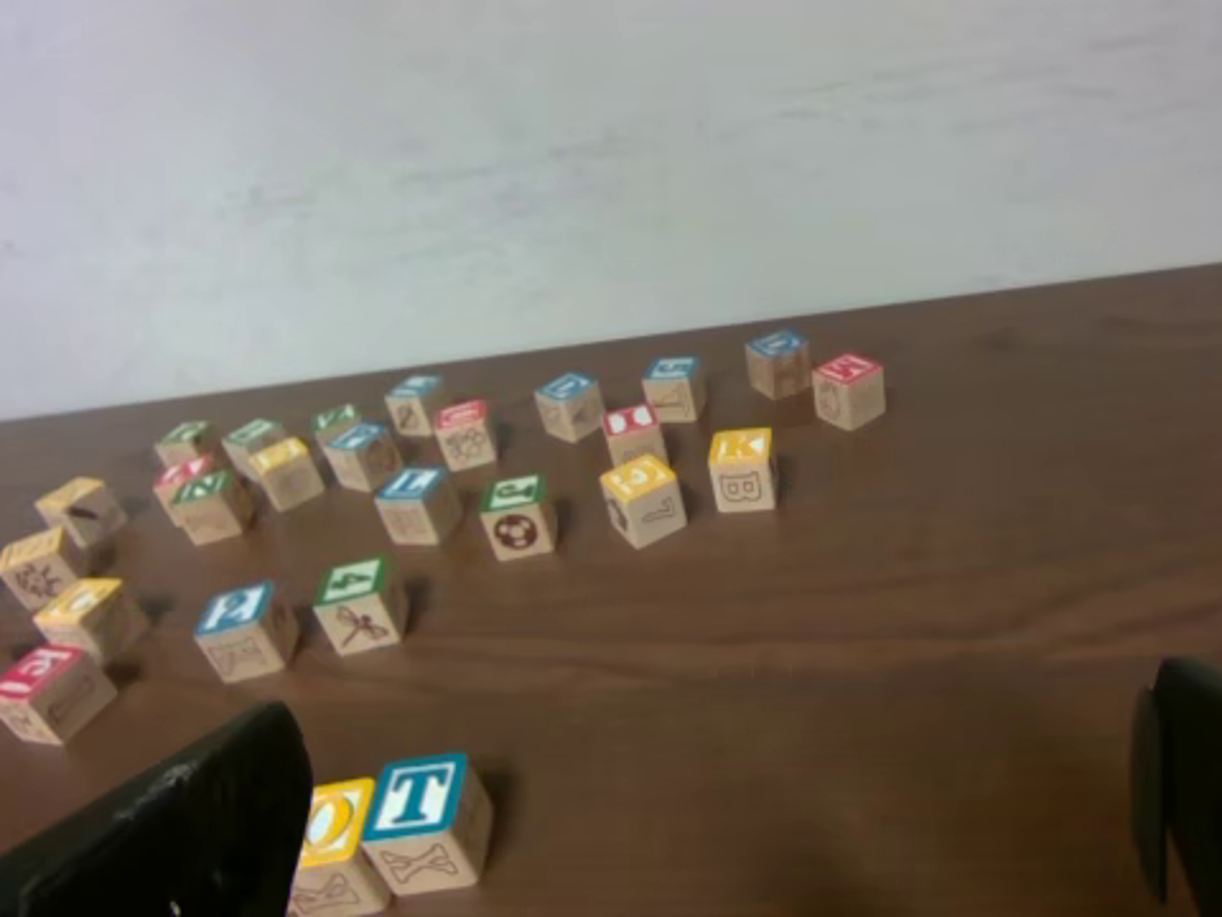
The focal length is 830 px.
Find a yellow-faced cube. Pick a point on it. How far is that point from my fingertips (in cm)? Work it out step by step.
Where the fingertips would meet: pixel (700, 758), depth ≈ 9.5 cm
Yellow-faced cube: pixel (640, 485), depth ≈ 40.2 cm
Forward = object depth − fingertip depth = 40.2 − 9.5 = 30.7 cm
Right of the fingertips ≈ -3.0 cm
Down from the fingertips ≈ -2.0 cm
Straight-line distance = √(forward² + right² + down²) = √(30.7² + (-3.0)² + (-2.0)²) = 30.9 cm
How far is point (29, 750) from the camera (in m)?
0.36
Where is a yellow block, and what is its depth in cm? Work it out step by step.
Location: (339, 806)
Opposite edges: (327, 862), (345, 783)
Size in the image = √((345 − 327)² + (862 − 783)²) = 81 px
Real size ≈ 2.5 cm
Depth = focal length × real size / size in the image = 830 × 2.5 / 81 = 25.6 cm
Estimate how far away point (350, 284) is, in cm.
62.9
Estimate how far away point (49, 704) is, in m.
0.35
